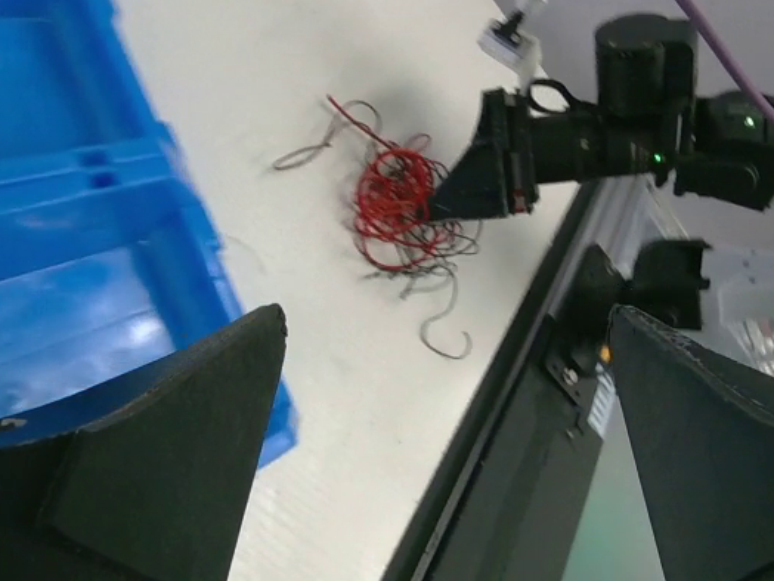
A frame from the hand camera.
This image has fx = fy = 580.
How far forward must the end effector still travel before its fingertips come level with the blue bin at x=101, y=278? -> 118mm
